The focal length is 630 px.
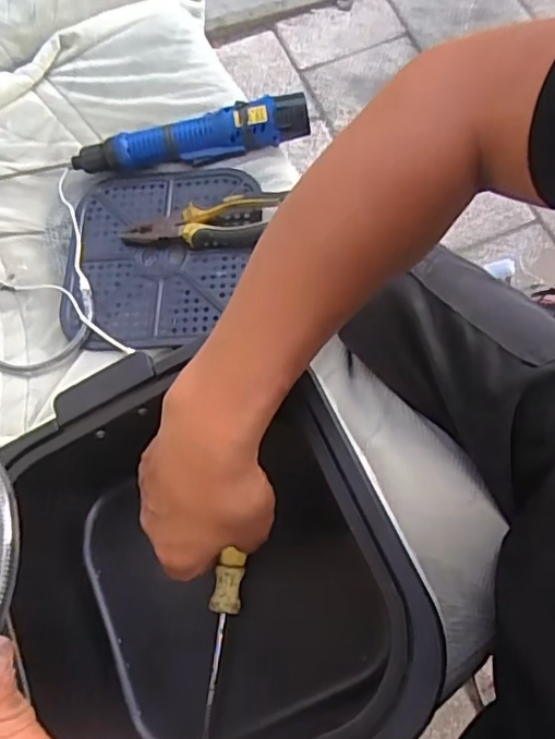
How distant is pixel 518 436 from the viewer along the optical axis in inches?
20.47

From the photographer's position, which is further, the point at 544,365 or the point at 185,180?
the point at 185,180

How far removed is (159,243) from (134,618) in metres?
0.382

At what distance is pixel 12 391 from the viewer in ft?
2.066

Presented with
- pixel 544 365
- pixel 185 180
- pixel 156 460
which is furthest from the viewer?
pixel 185 180

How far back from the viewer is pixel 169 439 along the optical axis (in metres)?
0.368

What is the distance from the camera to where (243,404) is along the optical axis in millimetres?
357

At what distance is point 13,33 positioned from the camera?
2.541ft

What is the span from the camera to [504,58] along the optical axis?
1.063 feet

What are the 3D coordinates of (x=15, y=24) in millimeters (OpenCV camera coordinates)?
(-317, -418, 771)

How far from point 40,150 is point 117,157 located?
102 millimetres

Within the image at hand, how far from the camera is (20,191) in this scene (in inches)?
28.97

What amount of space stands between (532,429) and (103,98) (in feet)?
1.984

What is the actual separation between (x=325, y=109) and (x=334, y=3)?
0.241 m

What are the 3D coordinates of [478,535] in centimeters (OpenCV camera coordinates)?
(16.3, 13.6, 51.7)

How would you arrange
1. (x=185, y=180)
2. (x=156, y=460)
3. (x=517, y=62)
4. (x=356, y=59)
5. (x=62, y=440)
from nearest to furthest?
1. (x=517, y=62)
2. (x=156, y=460)
3. (x=62, y=440)
4. (x=185, y=180)
5. (x=356, y=59)

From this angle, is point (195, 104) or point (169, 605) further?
point (195, 104)

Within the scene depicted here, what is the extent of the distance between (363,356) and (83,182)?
0.393m

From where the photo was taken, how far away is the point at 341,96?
4.052 ft

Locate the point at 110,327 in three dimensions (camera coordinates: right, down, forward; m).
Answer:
(-0.176, -0.044, 0.665)

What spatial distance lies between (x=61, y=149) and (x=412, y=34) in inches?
33.69

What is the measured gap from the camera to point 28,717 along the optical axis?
10.35 inches

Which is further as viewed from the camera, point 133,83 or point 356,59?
point 356,59
